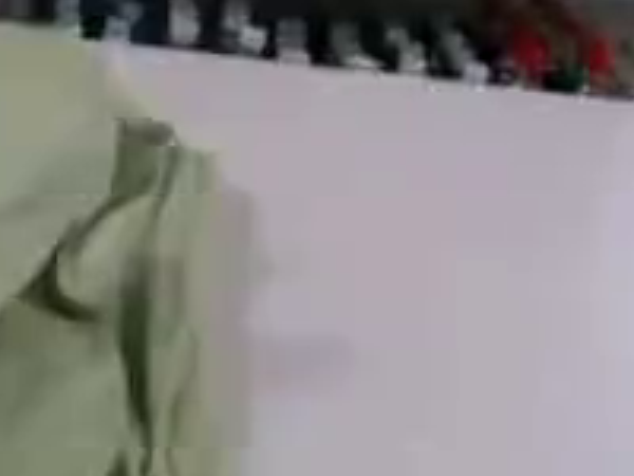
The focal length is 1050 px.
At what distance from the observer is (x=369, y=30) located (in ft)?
4.83

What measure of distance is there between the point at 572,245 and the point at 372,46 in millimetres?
1038

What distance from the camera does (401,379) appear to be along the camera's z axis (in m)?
0.32

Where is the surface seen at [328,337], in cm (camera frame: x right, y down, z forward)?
(0.2, 3.2, 33.7)

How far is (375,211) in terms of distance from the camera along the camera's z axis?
0.43 meters

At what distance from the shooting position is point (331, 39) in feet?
4.62

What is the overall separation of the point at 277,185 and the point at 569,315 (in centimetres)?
12.5

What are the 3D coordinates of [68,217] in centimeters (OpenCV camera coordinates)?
(-8.0, -0.7, 33.0)

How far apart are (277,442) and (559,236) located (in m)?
0.20

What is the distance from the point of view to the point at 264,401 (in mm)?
299

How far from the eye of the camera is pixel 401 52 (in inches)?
53.90

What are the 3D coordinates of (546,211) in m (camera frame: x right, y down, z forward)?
(0.092, -0.010, 0.463)

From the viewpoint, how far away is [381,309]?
14.21 inches

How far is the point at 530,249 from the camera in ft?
1.39

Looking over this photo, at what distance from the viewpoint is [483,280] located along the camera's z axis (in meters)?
0.39

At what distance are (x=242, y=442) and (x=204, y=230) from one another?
124 millimetres
